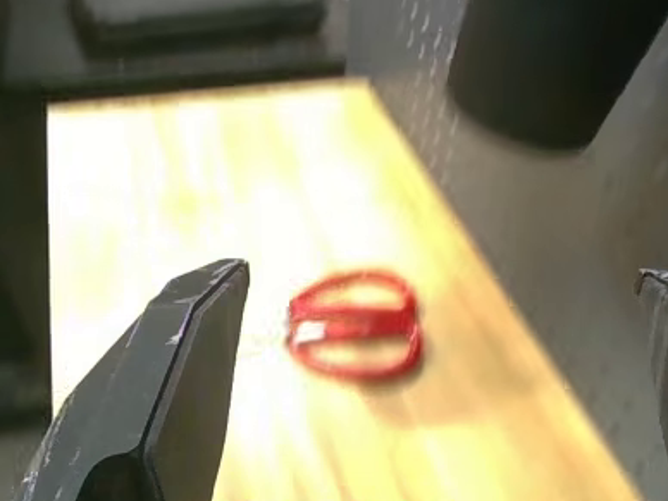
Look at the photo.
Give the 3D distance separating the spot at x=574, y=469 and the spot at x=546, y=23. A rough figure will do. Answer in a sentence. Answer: The distance from the spot at x=574, y=469 to the spot at x=546, y=23 is 10 in.
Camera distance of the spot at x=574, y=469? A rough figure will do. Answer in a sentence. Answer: The spot at x=574, y=469 lies at roughly 15 in from the camera.
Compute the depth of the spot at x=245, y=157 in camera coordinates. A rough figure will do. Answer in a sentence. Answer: The distance between the lens and the spot at x=245, y=157 is 23 in.
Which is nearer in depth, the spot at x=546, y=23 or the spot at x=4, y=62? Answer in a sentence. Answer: The nearer to the camera, of the spot at x=546, y=23 and the spot at x=4, y=62, is the spot at x=546, y=23.
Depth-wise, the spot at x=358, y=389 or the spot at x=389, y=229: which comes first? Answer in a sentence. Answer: Of the spot at x=358, y=389 and the spot at x=389, y=229, the one in front from the camera's view is the spot at x=358, y=389.
